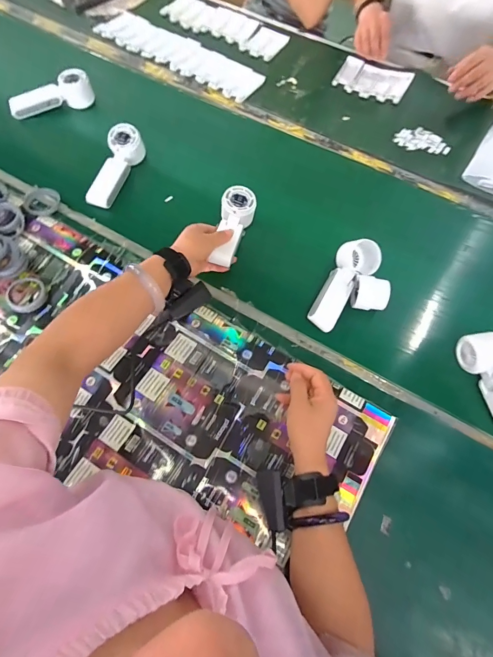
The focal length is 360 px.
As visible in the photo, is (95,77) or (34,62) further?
(34,62)

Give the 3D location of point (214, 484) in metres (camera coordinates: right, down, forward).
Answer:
(-0.042, 0.205, 0.476)

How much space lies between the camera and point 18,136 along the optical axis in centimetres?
123.7

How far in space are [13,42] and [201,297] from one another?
115.5 centimetres

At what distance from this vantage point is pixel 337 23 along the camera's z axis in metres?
1.13

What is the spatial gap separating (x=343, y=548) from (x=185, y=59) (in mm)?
995

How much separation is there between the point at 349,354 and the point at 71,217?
871mm

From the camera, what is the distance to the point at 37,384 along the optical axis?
0.35 metres

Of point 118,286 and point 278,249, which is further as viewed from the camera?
point 278,249

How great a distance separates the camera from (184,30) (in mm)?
881

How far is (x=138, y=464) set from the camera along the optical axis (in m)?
0.48

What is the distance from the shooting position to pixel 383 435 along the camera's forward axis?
0.51 meters

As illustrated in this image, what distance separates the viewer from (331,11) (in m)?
1.11

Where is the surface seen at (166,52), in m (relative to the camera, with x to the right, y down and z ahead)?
(-0.185, -0.640, 0.840)

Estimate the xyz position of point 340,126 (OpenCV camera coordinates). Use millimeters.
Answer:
(199, -430, 771)

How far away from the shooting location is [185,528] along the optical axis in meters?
0.33

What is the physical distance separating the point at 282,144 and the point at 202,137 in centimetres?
21.6

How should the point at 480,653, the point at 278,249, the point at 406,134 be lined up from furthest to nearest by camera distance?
the point at 278,249 > the point at 406,134 > the point at 480,653

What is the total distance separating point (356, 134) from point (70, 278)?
633 mm

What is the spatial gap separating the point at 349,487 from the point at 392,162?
616 millimetres

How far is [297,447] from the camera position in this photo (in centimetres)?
44.3

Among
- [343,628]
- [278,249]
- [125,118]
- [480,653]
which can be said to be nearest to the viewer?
[343,628]

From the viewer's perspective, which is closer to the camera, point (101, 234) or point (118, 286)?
point (118, 286)
